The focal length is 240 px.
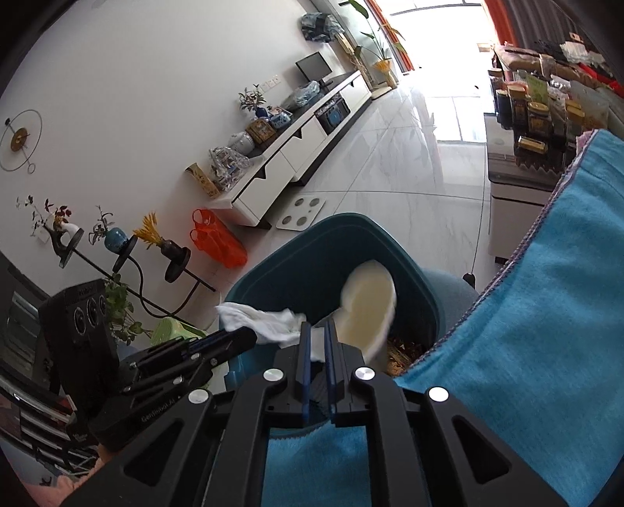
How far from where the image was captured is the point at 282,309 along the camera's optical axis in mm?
326

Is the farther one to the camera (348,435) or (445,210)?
(445,210)

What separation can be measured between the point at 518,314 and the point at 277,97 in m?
2.296

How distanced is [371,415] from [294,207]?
5.321 feet

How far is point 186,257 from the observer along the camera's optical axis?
1.273 m

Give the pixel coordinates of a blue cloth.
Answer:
(545, 311)

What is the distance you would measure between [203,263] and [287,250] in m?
1.522

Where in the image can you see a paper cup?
(368,308)

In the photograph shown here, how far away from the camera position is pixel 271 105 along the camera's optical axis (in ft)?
5.586

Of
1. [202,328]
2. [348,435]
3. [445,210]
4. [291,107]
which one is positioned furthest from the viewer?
[291,107]

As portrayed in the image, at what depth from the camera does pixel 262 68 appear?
59.70 inches

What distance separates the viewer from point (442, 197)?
1.036 m

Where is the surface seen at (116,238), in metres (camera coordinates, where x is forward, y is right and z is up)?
(0.930, -1.034, 0.164)

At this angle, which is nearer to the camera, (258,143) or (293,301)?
(293,301)

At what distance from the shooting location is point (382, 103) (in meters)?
2.021

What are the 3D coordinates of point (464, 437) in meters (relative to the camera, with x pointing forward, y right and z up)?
(0.046, 0.043, -0.048)

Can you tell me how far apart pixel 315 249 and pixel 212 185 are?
1458mm

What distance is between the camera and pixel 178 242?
56.96 inches

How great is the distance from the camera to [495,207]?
1.708 ft
